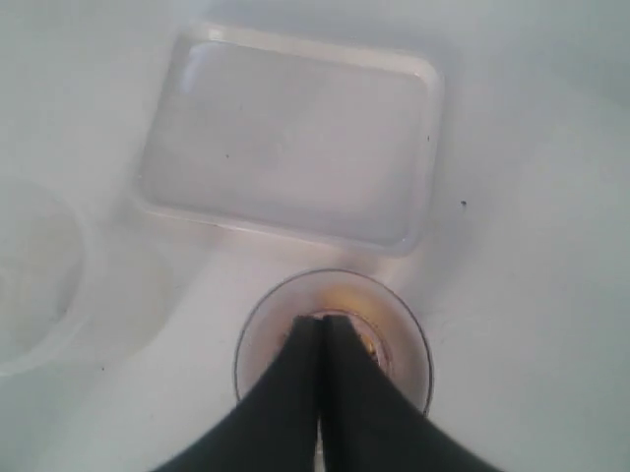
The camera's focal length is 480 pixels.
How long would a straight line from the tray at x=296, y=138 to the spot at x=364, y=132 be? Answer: About 5.8 cm apart.
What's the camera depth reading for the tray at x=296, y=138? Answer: Roughly 41.5 cm from the viewpoint.
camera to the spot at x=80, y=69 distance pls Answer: Somewhere near 44.7 cm.
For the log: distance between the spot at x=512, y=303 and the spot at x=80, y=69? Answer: The distance is about 42.3 cm.
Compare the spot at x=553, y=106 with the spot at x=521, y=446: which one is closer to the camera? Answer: The spot at x=521, y=446 sits closer.
